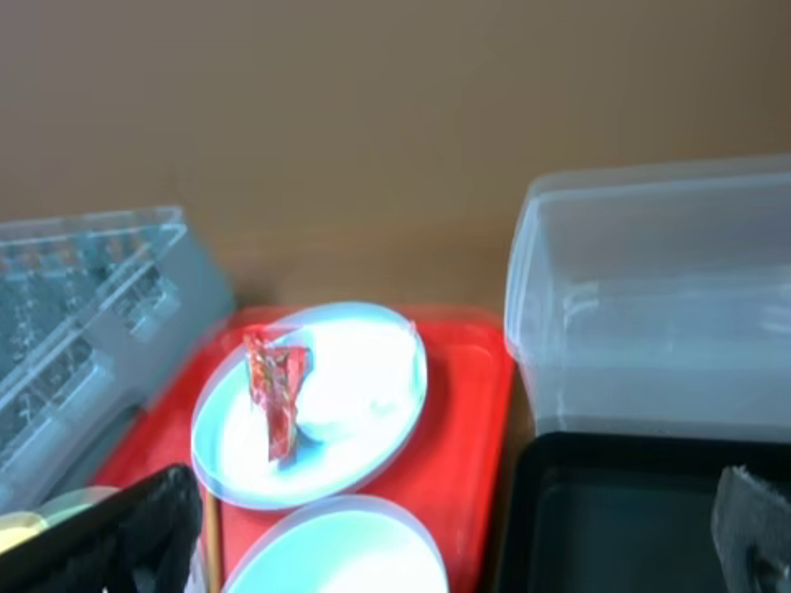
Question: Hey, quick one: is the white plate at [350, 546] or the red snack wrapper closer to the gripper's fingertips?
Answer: The white plate.

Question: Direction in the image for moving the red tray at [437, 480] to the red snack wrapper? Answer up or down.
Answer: Up.

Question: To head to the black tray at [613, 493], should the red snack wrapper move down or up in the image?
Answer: Down.

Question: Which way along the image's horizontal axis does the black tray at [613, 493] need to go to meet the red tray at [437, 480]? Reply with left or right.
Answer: Left.

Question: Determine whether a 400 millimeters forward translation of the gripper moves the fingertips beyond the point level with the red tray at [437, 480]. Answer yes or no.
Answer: Yes.

